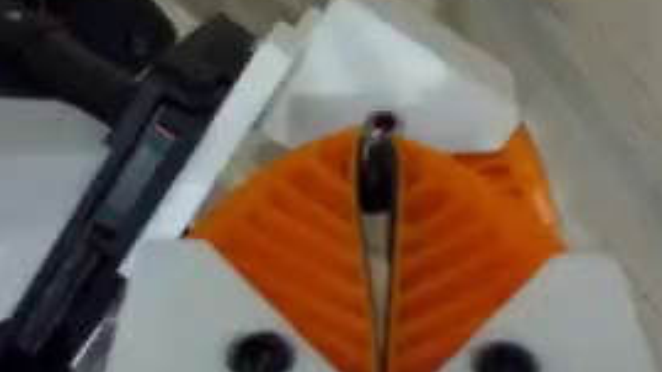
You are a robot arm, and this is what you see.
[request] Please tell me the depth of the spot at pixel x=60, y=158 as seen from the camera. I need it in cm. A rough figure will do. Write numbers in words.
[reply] twenty centimetres
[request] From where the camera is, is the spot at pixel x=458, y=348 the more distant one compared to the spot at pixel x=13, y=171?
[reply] no
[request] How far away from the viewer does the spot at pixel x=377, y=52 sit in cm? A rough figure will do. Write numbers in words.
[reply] twenty-two centimetres
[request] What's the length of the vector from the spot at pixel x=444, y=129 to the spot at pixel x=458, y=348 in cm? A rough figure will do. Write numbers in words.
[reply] ten centimetres
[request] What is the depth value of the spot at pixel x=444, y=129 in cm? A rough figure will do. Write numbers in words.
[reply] twenty-two centimetres
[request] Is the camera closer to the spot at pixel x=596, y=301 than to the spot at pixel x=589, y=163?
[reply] yes
